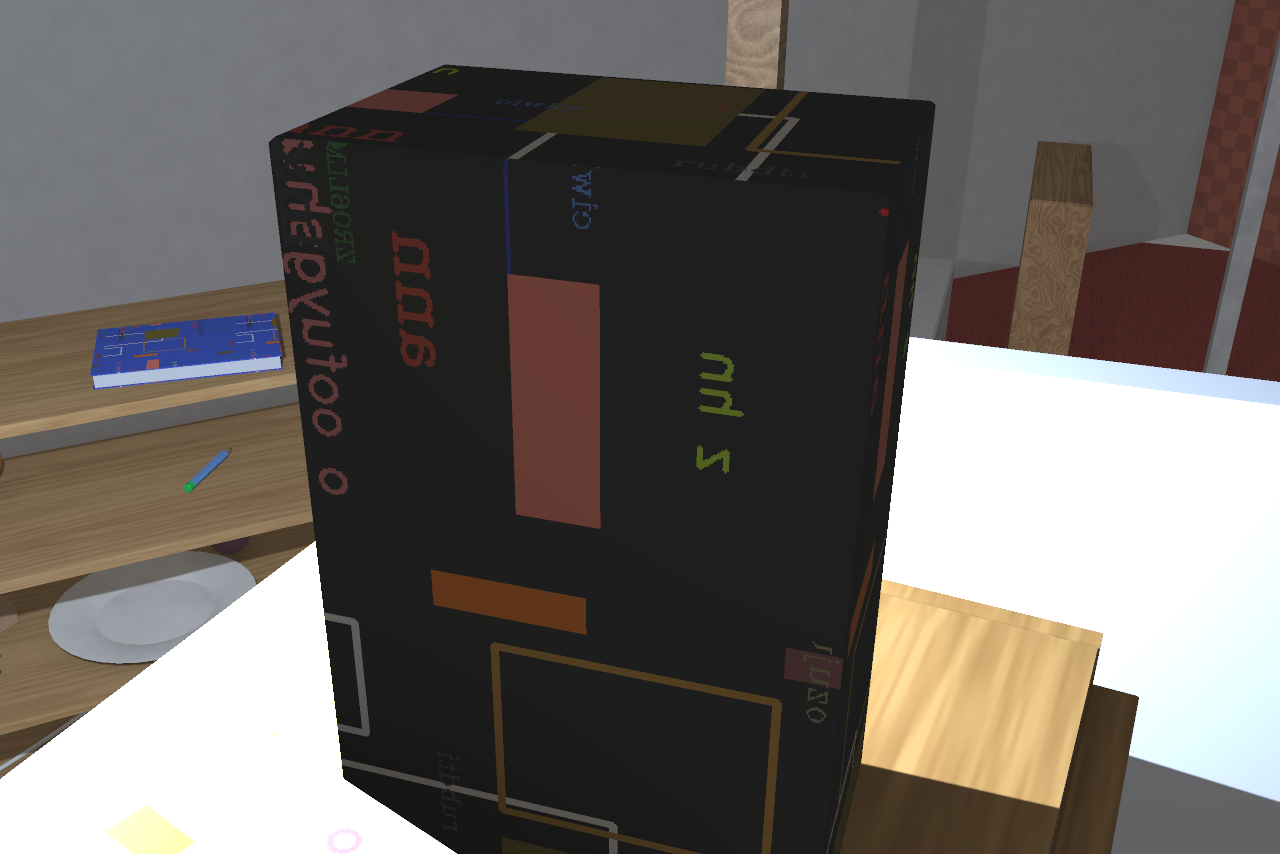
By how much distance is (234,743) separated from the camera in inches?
11.49

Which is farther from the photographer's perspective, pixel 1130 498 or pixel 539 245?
pixel 1130 498

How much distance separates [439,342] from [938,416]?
28.5 centimetres

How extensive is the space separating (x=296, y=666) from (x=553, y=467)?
0.471 feet

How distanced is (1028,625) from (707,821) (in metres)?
0.142

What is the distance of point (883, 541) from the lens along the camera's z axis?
254 mm

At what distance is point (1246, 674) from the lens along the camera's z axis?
0.458 metres

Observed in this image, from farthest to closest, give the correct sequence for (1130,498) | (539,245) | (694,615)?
(1130,498) > (694,615) > (539,245)

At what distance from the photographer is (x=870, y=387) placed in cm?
18.2

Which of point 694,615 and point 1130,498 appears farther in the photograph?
point 1130,498

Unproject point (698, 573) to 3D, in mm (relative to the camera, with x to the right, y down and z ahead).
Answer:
(9, 23, 205)

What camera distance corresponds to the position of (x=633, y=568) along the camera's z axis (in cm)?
20.8

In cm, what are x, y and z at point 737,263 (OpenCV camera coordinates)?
(1.4, -2.3, 18.0)

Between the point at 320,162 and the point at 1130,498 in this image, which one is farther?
the point at 1130,498

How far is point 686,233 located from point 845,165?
25 mm

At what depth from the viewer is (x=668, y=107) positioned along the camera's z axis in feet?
0.707

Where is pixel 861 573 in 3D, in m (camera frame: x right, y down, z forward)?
(0.037, 0.024, 0.214)

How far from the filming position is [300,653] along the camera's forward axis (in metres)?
0.322

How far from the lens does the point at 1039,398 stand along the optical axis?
0.437m

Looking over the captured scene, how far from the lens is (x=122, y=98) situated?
262.3cm

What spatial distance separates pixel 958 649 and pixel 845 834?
0.075 m

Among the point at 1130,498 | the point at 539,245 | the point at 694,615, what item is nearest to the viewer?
the point at 539,245

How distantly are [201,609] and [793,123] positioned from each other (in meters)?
1.380
